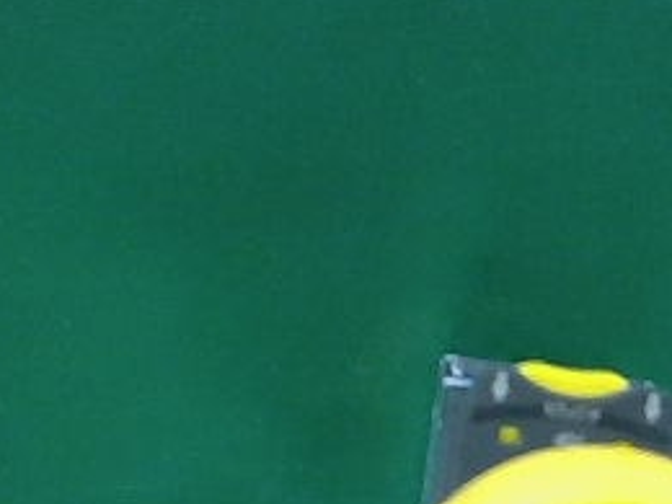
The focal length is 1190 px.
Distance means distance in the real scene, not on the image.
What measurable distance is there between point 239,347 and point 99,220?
2.6cm

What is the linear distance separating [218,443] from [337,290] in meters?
0.028

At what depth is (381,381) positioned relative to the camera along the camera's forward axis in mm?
172

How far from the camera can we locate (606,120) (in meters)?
0.168

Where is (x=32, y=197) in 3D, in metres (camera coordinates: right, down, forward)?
(-0.042, -0.008, 0.171)

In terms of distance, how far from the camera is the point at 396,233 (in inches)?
6.71

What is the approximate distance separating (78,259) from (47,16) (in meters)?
0.034

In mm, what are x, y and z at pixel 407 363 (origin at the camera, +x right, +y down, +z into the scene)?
(10, 16, 172)

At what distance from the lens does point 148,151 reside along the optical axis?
0.559 ft

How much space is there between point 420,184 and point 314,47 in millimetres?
24

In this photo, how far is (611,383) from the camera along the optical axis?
165 millimetres

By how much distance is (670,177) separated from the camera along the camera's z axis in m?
0.168

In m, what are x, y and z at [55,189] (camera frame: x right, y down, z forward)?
(-0.039, -0.009, 0.171)

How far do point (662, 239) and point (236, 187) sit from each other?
61mm

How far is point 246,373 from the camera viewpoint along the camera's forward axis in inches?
6.80

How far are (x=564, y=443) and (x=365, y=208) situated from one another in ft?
0.142

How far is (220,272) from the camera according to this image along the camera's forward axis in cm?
17.2

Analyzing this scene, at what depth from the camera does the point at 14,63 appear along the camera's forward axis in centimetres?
17.0
